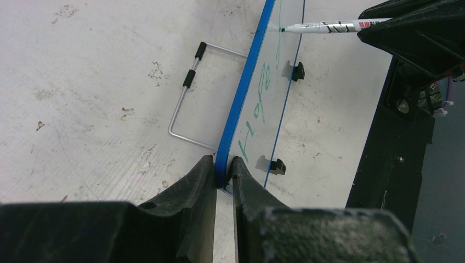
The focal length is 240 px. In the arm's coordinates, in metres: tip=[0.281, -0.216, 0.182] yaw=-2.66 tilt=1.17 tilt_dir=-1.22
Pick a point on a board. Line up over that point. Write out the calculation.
Board: pixel (249, 138)
Spot straight below the gripper: (223, 161)
Offset right in the image ≈ 0.020 m
Offset up in the image ≈ 0.018 m
Image right, in the arm's axes = (cos(yaw), sin(yaw)) = (cos(-2.66), sin(-2.66)) = (-0.886, -0.463)
Image up, in the arm's axes = (-sin(yaw), cos(yaw)) = (0.463, -0.886)
Move = offset right × image right + offset up × image up = 0.020 × (-0.886, -0.463) + 0.018 × (0.463, -0.886) = (-0.009, -0.025) m
Goal = tip + move = (0.281, -0.216) + (-0.009, -0.025) = (0.272, -0.241) m
Distance to move = √((-0.009)² + (-0.025)²) = 0.027 m
Lined up to begin with (within 0.02 m)? 0.027 ≥ 0.02, so no
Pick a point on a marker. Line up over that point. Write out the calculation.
Marker: pixel (349, 26)
Spot straight below the gripper: (223, 161)
Offset right in the image ≈ 0.109 m
Offset up in the image ≈ 0.122 m
Image right, in the arm's axes = (cos(yaw), sin(yaw)) = (cos(-2.66), sin(-2.66)) = (-0.886, -0.463)
Image up, in the arm's axes = (-sin(yaw), cos(yaw)) = (0.463, -0.886)
Move = offset right × image right + offset up × image up = 0.109 × (-0.886, -0.463) + 0.122 × (0.463, -0.886) = (-0.040, -0.159) m
Goal = tip + move = (0.281, -0.216) + (-0.040, -0.159) = (0.241, -0.375) m
Distance to move = √((-0.040)² + (-0.159)²) = 0.164 m
Lined up to begin with (within 0.02 m)? 0.164 ≥ 0.02, so no
